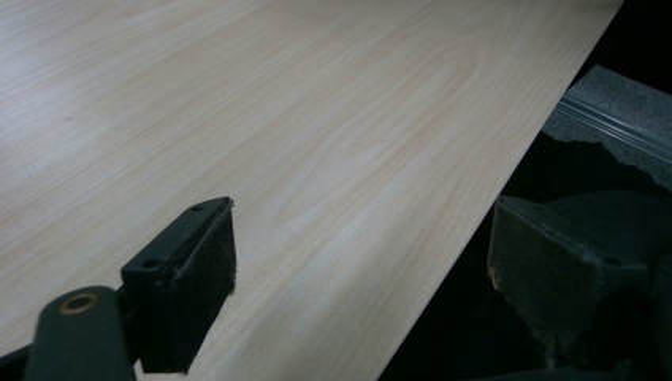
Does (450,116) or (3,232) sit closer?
(3,232)

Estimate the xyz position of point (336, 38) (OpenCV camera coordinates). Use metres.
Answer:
(0.000, -0.096, 0.217)

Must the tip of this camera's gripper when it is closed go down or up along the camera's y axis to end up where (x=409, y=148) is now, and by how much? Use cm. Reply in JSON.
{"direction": "up", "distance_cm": 2.9}

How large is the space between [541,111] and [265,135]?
0.153 meters

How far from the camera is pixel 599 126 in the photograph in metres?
1.107

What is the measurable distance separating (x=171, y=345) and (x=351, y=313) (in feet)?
0.240

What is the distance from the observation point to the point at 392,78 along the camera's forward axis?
200 millimetres

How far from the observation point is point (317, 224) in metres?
0.145

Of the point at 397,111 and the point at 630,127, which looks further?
the point at 630,127

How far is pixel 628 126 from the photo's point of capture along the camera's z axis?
43.77 inches

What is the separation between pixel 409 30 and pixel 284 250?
0.171 meters

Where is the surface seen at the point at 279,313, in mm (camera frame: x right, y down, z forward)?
(-21, 45, 125)

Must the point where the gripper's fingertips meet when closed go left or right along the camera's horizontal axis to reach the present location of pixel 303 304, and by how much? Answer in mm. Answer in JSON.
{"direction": "left", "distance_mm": 22}

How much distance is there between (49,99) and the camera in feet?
0.571

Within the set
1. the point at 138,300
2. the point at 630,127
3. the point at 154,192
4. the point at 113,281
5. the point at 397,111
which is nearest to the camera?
the point at 138,300

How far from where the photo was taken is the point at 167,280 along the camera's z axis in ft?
0.209

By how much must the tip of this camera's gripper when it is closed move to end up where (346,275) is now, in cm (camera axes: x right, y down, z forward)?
(-0.6, 2.5, 2.1)

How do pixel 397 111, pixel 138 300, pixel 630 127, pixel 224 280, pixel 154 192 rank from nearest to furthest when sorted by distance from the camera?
1. pixel 138 300
2. pixel 224 280
3. pixel 154 192
4. pixel 397 111
5. pixel 630 127

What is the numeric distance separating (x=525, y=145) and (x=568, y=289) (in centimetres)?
12.9

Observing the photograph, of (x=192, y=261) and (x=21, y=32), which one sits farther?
(x=21, y=32)

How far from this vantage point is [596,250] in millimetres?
65

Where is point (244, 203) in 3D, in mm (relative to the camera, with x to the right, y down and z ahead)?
(-39, 6, 149)

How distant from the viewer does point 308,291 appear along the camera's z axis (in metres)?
0.130

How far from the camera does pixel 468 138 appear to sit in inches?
7.00

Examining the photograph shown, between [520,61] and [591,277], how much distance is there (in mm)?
196

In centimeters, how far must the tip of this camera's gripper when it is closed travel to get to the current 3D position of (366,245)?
3.2

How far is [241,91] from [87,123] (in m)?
0.076
